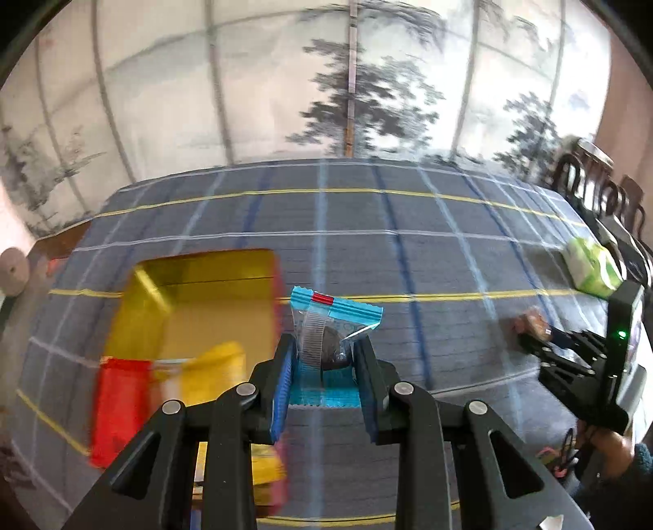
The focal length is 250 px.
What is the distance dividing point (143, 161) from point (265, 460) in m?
1.181

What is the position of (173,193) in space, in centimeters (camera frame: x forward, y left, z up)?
(42.2, 30.8, 17.0)

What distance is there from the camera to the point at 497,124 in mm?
773

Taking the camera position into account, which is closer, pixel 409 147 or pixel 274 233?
pixel 274 233

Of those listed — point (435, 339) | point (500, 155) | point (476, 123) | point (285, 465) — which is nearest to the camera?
point (285, 465)

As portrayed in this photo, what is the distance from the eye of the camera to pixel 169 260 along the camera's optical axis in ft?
0.787

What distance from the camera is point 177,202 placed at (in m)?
0.399

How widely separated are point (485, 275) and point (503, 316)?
0.208 ft

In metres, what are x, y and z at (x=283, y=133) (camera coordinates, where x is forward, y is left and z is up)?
(0.831, 0.157, 0.546)

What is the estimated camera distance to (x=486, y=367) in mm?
206

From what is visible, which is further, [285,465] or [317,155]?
[317,155]

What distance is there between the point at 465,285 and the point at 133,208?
23.89 inches

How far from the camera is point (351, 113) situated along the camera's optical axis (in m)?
0.763

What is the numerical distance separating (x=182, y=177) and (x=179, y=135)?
1.744ft

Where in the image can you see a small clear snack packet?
(326,326)

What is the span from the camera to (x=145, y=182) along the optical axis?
18.67 inches

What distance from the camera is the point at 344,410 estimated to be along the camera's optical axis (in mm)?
190

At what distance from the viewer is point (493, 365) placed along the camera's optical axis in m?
0.207
